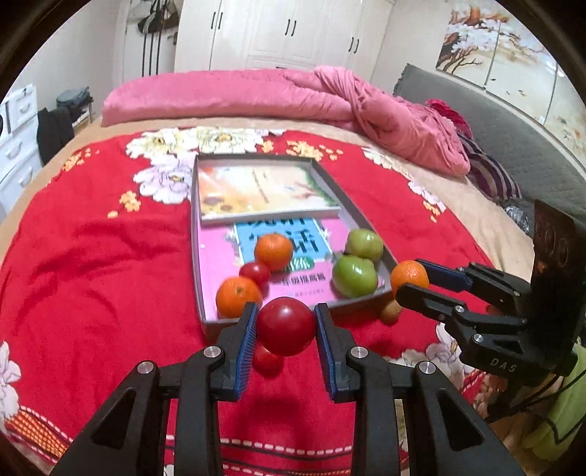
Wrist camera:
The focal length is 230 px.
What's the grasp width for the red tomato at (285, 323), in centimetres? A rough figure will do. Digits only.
3
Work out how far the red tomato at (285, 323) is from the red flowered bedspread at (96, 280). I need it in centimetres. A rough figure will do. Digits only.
23
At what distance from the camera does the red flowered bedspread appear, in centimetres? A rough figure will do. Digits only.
19
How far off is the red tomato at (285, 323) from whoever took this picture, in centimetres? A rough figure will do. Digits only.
10
